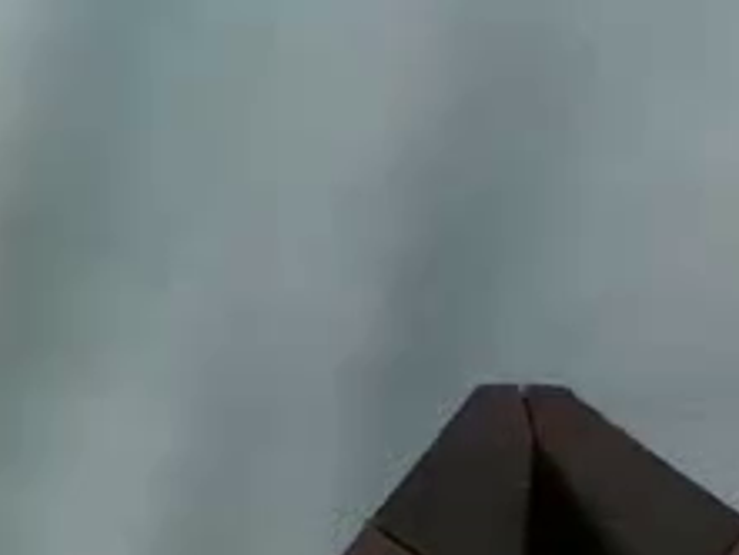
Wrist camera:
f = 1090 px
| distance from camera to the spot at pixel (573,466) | 0.084 metres |
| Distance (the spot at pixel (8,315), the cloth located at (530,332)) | 0.064 metres |
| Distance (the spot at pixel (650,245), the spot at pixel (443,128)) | 0.028 metres |
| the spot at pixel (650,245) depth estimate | 0.126 metres |
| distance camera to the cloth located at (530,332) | 0.128 metres |
